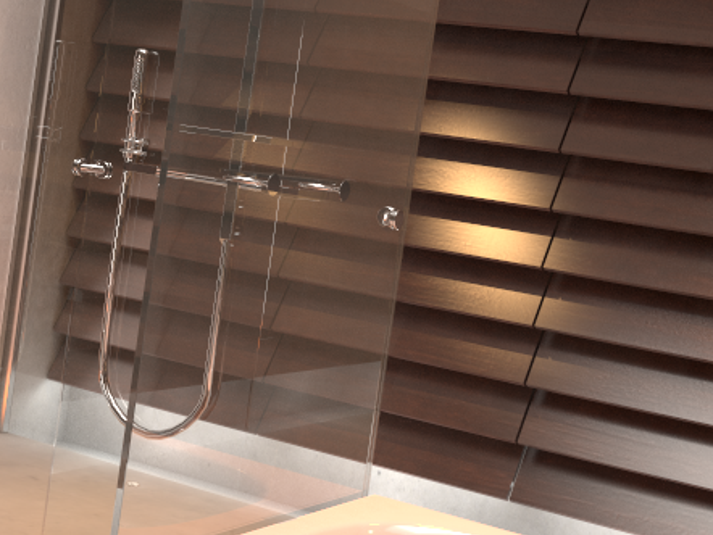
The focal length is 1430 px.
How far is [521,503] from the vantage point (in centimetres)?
463

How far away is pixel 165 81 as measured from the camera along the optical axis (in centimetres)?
343

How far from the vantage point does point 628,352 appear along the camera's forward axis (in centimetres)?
455

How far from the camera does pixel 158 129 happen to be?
11.3 feet

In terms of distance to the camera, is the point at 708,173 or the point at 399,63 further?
the point at 708,173

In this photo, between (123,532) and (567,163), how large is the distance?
2608 millimetres

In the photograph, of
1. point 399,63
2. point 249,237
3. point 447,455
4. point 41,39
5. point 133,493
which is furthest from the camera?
point 447,455

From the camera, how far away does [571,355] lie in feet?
15.1

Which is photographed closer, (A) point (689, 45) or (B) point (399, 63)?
(B) point (399, 63)

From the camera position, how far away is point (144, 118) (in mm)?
3459

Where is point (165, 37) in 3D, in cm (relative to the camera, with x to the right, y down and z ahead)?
(-46, -56, 343)

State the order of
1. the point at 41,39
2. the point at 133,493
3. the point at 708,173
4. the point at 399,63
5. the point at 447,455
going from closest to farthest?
the point at 133,493 < the point at 399,63 < the point at 41,39 < the point at 708,173 < the point at 447,455

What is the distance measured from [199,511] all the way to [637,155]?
2.32 meters

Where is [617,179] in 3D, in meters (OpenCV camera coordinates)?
(0.83, -0.28, 4.54)

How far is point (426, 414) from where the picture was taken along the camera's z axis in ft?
15.7

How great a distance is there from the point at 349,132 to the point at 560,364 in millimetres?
1969

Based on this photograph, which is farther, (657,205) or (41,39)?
(657,205)

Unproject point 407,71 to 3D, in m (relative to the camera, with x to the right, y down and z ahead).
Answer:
(0.11, -0.42, 3.02)

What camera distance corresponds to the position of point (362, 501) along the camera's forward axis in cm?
308

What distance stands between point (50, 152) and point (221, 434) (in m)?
1.09

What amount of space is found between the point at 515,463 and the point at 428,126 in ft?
3.77

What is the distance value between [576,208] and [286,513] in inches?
78.0

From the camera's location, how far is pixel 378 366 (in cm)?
313
